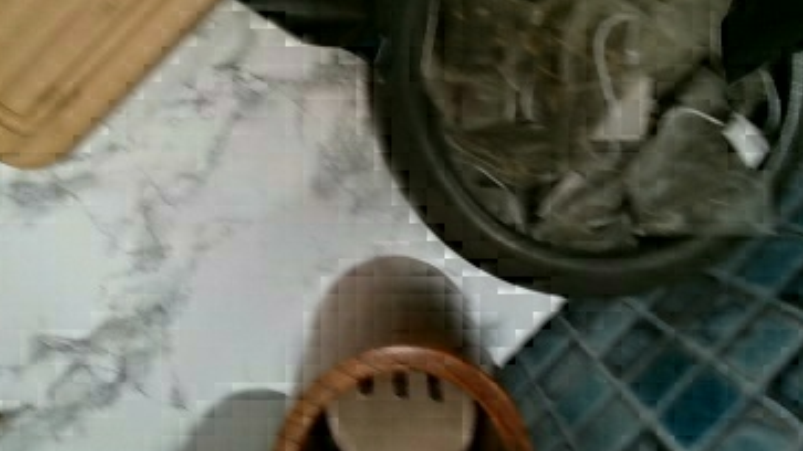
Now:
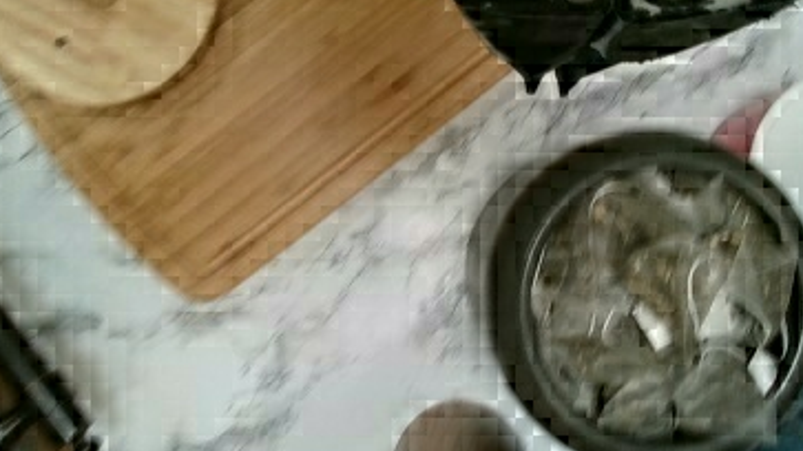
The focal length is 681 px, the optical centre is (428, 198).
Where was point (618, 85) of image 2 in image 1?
out of view
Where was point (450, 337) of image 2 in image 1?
[362, 184]
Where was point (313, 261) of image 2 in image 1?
[172, 105]
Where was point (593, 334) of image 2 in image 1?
[517, 119]
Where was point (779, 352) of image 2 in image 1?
[764, 121]
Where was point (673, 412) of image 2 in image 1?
[629, 209]
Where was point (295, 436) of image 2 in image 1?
[186, 321]
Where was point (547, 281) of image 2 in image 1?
[444, 57]
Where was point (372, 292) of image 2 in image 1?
[258, 137]
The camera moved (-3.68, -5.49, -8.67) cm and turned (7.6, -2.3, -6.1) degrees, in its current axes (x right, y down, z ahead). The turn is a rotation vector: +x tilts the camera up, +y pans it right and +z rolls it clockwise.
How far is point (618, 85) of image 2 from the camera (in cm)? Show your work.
In image 1: out of view, so can't triangulate
Depth ~ 45.8 cm
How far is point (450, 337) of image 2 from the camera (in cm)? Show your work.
In image 1: (362, 184)
Lens distortion: small
With the camera's turn undone = (362, 184) rotated by (-7.6, 2.3, 6.1) degrees = (386, 269)
Parallax in y = 269 - 337 = -68 px
Pixels from centre = 269 - 198 = 71 px
Depth = (focal length * move down - pixels from centre * move ahead) / parallax = (681 * (-5.49) - 71 * (-8.67)) / (-68) = (-3738.69 - (-615.57)) / (-68) = -3123.12 / (-68) = 45.9 cm
